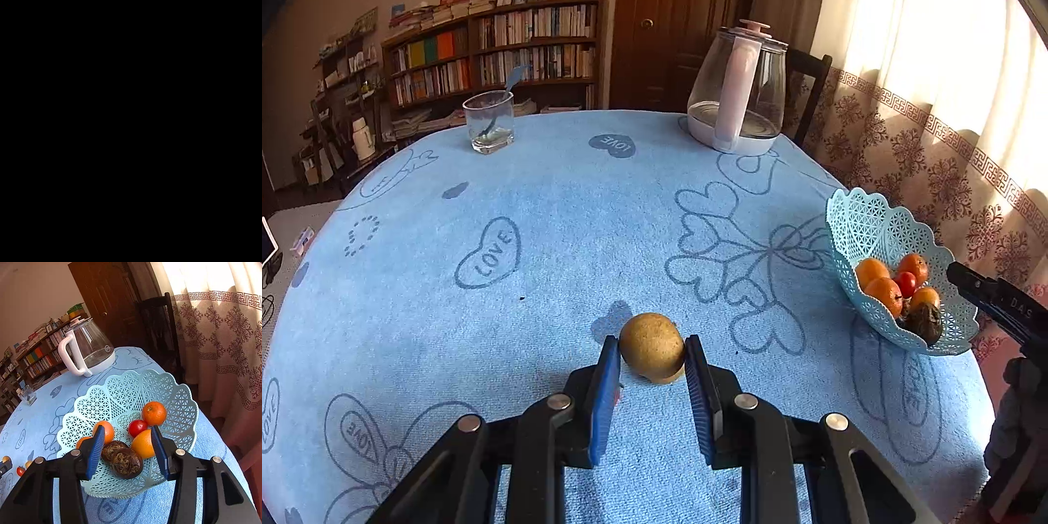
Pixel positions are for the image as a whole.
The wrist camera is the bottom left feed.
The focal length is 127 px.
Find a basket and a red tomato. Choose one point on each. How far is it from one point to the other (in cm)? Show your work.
Basket: at (128, 379), depth ≈ 24.9 cm
Red tomato: at (137, 427), depth ≈ 17.9 cm
Difference in the image plane ≈ 8.0 cm
Depth difference = 24.9 - 17.9 = 7.0 cm
Distance = √(difference in the image plane² + depth difference²) = √(8.0² + 7.0²) = 10.6 cm
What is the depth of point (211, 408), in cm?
76.2
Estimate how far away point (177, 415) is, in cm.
17.4
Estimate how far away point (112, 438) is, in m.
0.189
